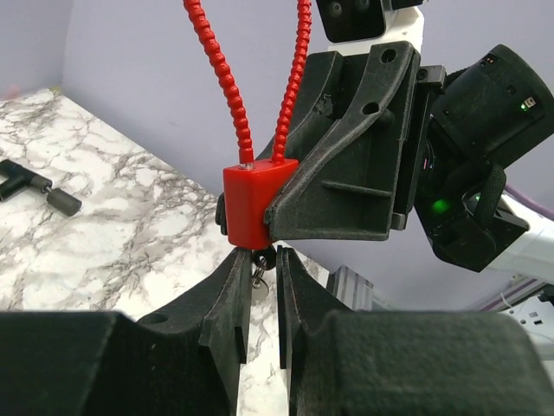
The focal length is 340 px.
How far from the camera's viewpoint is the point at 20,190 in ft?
1.655

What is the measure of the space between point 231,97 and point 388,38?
0.130m

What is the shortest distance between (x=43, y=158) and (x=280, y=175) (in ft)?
1.976

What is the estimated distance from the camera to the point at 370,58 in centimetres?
17.4

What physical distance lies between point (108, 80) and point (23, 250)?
408 millimetres

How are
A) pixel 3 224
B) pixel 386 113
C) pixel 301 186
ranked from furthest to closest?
pixel 3 224, pixel 386 113, pixel 301 186

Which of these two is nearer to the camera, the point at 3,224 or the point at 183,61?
the point at 3,224

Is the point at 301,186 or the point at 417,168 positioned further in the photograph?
the point at 417,168

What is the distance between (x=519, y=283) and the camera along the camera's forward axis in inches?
27.08

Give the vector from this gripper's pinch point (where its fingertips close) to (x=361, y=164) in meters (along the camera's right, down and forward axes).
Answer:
(0.048, -0.043, 0.023)

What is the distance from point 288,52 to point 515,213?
1.491 ft

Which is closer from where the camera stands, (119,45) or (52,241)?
(52,241)

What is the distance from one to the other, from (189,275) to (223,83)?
1.612 ft

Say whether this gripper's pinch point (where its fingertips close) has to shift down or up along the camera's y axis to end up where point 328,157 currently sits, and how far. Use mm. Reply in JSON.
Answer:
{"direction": "up", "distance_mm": 42}

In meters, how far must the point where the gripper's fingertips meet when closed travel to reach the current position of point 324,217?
0.031

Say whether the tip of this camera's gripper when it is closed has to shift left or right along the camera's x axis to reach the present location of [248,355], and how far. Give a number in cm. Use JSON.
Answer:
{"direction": "left", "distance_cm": 4.1}

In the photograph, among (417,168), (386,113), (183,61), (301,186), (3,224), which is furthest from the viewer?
(183,61)

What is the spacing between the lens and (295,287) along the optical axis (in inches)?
3.73

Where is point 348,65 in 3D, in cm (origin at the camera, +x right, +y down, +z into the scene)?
(3.9, -8.4, 19.4)

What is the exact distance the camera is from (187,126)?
706 mm

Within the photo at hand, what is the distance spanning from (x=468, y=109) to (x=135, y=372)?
10.08 inches

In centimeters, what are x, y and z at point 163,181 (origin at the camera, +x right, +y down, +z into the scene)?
(-23.7, -6.2, 68.7)

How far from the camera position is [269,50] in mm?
596

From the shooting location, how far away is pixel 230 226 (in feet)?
0.437

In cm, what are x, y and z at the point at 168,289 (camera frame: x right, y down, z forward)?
(-17.4, 12.1, 52.7)

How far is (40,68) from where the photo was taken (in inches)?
25.88

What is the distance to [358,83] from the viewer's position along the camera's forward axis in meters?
0.189
